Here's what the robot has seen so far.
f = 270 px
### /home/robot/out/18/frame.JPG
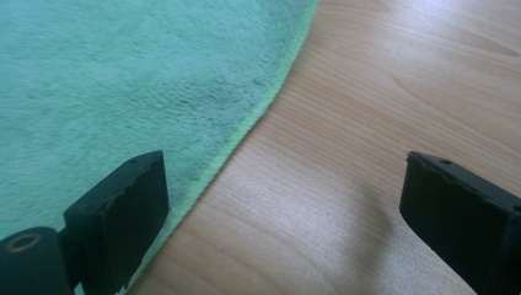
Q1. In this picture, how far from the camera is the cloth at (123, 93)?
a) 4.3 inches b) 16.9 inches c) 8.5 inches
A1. a)

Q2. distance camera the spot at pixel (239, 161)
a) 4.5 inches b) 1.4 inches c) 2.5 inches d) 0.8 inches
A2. a)

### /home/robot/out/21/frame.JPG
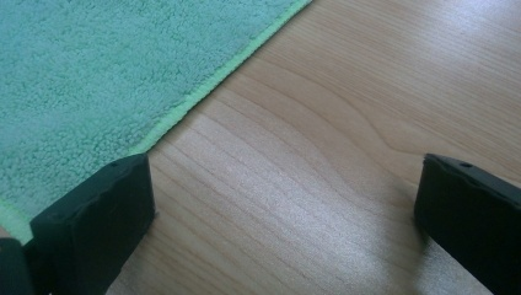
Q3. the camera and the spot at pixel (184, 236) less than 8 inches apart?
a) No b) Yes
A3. b)

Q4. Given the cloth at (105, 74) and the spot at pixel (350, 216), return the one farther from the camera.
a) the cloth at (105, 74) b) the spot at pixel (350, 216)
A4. a)

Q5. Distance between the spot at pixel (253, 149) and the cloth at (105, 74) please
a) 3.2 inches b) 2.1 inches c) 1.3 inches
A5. a)

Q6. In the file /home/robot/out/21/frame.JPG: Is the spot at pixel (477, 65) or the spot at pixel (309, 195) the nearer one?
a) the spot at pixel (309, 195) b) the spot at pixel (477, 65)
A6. a)

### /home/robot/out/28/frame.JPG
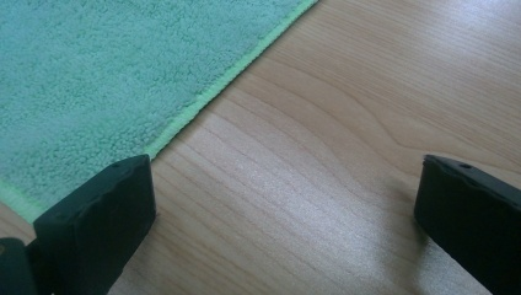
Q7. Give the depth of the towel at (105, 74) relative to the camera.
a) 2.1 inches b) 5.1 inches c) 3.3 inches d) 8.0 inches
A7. b)

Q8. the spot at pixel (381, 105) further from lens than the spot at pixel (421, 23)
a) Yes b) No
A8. b)

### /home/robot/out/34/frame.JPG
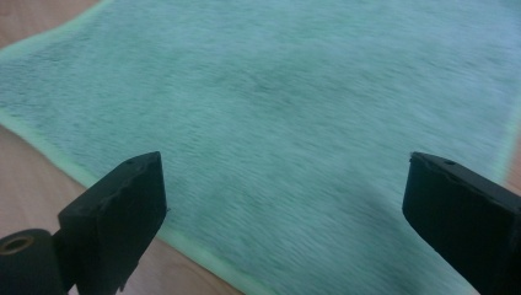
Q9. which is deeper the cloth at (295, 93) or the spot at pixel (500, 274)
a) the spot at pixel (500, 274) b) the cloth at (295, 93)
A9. b)

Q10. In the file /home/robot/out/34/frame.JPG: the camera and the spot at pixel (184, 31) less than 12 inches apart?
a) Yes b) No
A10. a)

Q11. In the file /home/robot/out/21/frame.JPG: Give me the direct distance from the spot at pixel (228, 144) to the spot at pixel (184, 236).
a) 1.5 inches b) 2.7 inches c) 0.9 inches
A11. a)

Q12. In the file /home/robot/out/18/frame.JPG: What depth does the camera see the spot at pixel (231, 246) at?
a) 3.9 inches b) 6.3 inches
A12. a)

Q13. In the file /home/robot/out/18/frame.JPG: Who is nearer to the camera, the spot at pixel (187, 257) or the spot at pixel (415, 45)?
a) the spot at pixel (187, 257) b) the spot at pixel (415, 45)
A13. a)

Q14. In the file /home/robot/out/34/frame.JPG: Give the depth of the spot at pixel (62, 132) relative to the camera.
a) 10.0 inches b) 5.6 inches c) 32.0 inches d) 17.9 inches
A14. b)

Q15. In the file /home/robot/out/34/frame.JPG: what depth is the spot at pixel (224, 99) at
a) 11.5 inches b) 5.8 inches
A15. b)

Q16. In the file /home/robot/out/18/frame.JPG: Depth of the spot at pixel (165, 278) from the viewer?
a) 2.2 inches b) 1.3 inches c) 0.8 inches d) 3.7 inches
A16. d)

